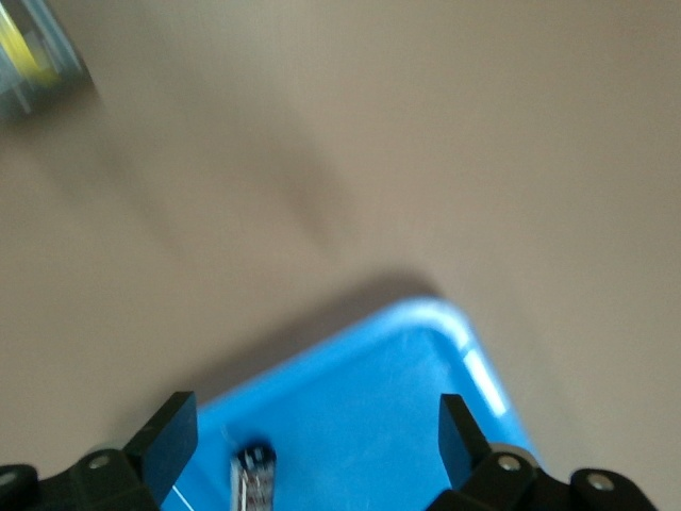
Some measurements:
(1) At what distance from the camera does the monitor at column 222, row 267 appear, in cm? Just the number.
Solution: not visible
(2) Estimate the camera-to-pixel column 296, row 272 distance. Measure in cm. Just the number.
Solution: 26.5
